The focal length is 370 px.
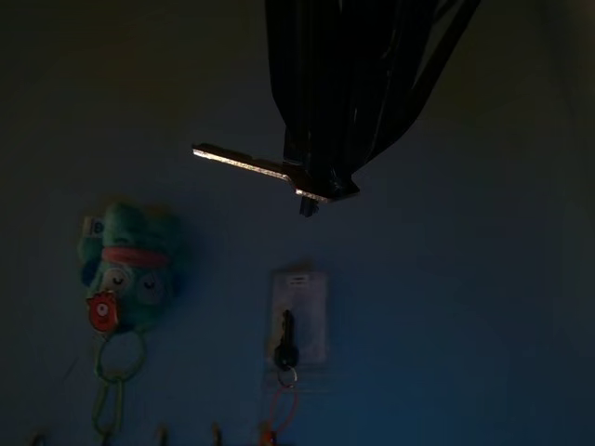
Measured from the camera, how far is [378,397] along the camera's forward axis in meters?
0.355

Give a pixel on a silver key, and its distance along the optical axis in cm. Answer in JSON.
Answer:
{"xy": [244, 162], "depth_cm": 12.2}

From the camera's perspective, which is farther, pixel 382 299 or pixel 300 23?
pixel 382 299

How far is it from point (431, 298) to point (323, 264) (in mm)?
133

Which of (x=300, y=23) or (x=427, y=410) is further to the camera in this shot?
(x=427, y=410)

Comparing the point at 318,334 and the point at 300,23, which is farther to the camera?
the point at 318,334

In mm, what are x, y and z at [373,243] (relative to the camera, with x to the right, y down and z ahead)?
(78, 17, 408)

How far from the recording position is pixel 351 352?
359 mm

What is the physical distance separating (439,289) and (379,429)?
6.41 inches

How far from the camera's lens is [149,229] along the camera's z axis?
296mm

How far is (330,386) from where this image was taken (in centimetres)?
34.2

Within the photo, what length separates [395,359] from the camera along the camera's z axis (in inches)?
14.71

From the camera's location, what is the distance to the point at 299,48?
0.236 feet

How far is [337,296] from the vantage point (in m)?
0.372

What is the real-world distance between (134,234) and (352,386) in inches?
9.29

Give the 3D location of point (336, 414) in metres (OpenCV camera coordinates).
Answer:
(0.030, 0.168, 0.335)

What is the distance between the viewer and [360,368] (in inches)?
14.07

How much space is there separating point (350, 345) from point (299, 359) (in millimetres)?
54
